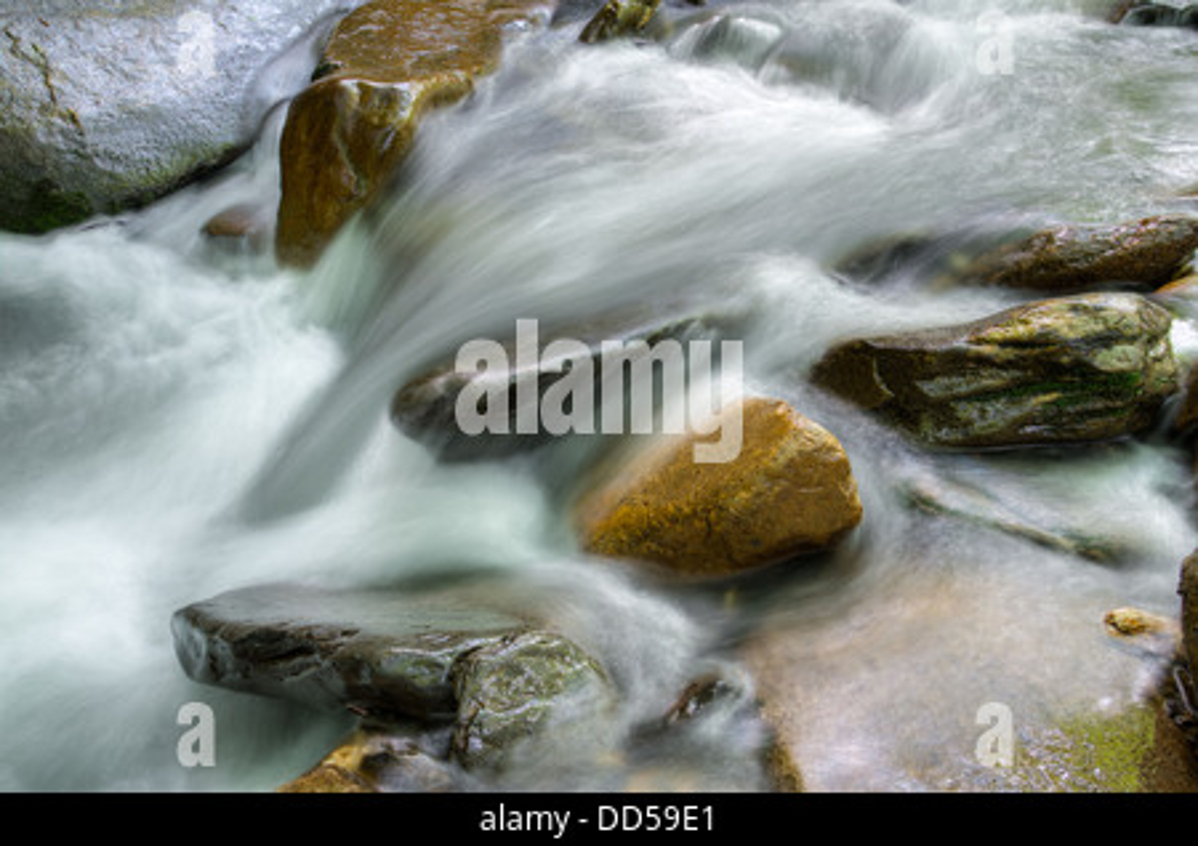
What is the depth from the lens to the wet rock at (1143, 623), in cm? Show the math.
Edge pixels: (1102, 622), (1172, 622)
Real size parallel to the image plane: about 21.1 cm
Size in the image = 1172 - 1102 = 70 px
Focal length: about 910 px
Depth = focal length * real size / size in the image = 910 * 21.1 / 70 = 274.3 cm
